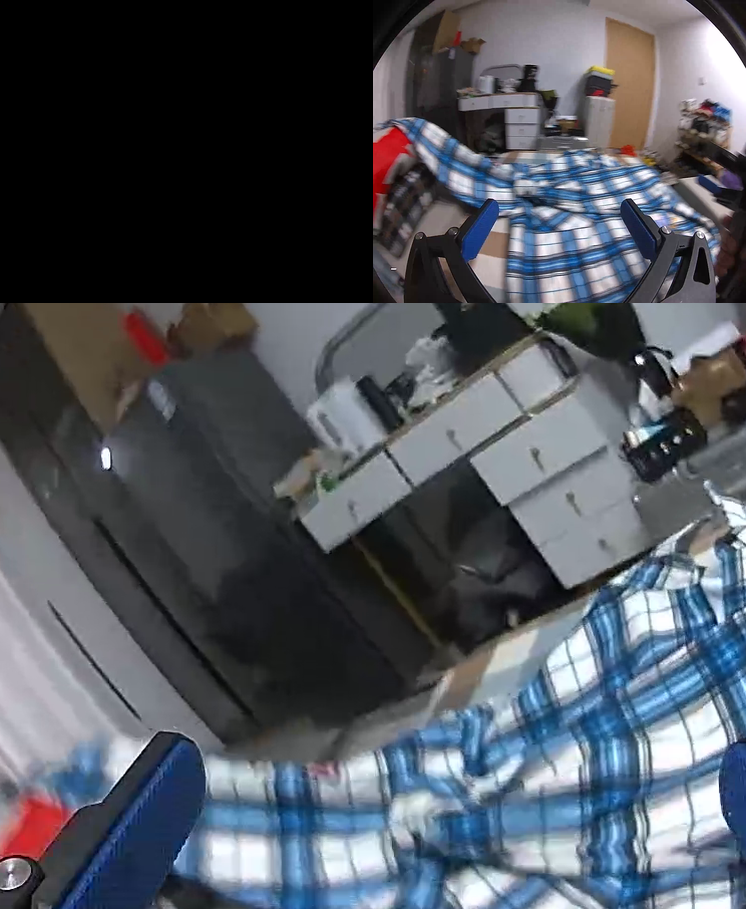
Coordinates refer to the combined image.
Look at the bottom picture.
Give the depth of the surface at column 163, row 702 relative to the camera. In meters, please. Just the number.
2.781
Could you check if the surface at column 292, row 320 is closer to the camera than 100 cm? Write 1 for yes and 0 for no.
0
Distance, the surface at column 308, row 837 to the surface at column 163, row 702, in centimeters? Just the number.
249.8
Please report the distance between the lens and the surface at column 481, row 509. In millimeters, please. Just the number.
1925
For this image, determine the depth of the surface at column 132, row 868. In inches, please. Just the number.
3.3
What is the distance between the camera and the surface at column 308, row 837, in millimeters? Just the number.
482
